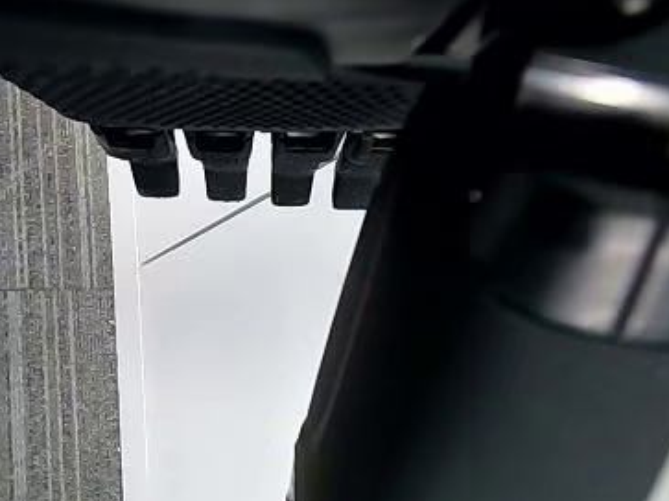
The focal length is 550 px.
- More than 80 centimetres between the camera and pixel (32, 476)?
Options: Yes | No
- No
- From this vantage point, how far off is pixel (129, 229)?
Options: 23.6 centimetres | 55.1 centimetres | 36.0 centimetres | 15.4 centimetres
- 55.1 centimetres
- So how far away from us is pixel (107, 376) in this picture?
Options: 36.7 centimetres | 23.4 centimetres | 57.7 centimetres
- 57.7 centimetres
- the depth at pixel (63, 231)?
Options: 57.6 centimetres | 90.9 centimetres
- 57.6 centimetres
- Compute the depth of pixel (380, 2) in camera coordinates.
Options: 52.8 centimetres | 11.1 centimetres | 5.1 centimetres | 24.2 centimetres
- 5.1 centimetres
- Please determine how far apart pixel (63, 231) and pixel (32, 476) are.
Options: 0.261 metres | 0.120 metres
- 0.261 metres
